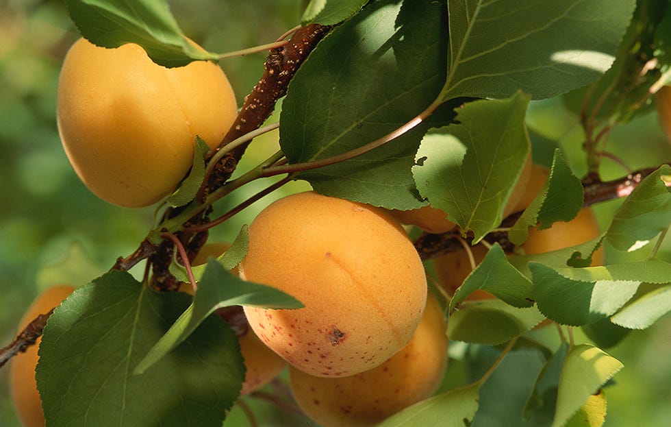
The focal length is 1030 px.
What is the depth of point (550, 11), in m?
0.25
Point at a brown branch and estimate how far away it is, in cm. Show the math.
Position in the image: (590, 198)
Edges: (420, 253), (656, 169)
Size in the image = sqrt((656 - 420)^2 + (253 - 169)^2) = 251 px
True size ≈ 7.9 cm
Distance from the camera = focal length * true size / size in the image = 1030 * 7.9 / 251 = 32.4 cm
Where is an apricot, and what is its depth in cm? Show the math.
Position in the image: (335, 284)
Edges: (273, 203), (389, 356)
Size in the image = sqrt((389 - 273)^2 + (356 - 203)^2) = 192 px
True size ≈ 4.8 cm
Distance from the camera = focal length * true size / size in the image = 1030 * 4.8 / 192 = 25.8 cm
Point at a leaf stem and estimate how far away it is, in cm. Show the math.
Position in the image: (253, 49)
Edges: (219, 57), (288, 42)
Size in the image = sqrt((288 - 219)^2 + (57 - 42)^2) = 71 px
True size ≈ 1.8 cm
Distance from the camera = focal length * true size / size in the image = 1030 * 1.8 / 71 = 26.1 cm
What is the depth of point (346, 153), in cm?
27.0
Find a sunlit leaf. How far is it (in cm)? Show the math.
Position in the image: (211, 300)
Edges: (135, 370), (270, 286)
Size in the image = sqrt((270 - 135)^2 + (370 - 286)^2) = 159 px
True size ≈ 3.5 cm
Distance from the camera = focal length * true size / size in the image = 1030 * 3.5 / 159 = 22.7 cm
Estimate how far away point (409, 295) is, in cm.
26.2
